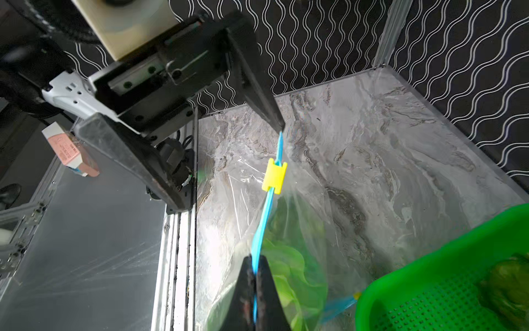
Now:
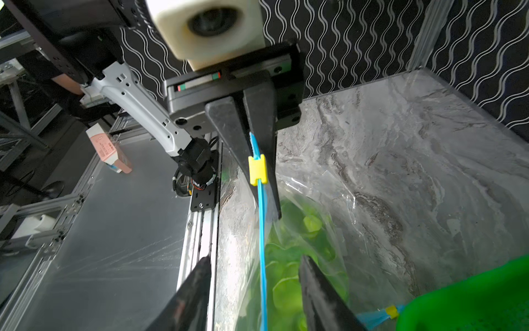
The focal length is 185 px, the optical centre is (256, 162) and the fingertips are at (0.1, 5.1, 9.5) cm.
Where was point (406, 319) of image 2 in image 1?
[366, 298]
